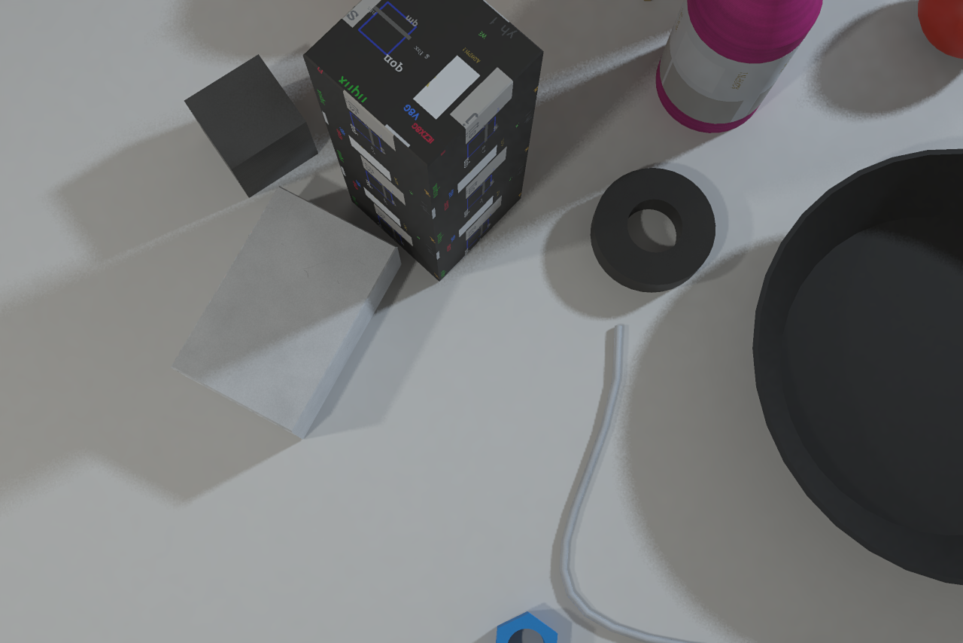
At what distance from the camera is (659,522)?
0.59m

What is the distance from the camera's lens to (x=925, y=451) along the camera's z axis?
60.1 centimetres

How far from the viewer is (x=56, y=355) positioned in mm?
609

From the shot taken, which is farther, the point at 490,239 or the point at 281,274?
the point at 490,239

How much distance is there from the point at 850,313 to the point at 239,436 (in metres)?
0.36

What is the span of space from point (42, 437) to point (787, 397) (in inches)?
16.72

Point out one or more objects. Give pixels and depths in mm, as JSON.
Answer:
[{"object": "block", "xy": [253, 125], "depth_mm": 587}, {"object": "box", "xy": [429, 118], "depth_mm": 435}]

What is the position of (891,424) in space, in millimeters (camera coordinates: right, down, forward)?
(234, 59, 604)

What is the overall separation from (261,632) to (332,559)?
5.4 centimetres

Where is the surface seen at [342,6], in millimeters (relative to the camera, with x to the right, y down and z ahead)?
(-86, -195, 656)

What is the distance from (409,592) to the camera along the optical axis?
585 millimetres

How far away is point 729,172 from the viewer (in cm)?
63.8

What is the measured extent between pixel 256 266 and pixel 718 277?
10.51 inches

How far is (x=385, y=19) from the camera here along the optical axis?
444 mm

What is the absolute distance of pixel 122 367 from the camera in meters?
0.61

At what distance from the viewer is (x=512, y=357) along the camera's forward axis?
613mm
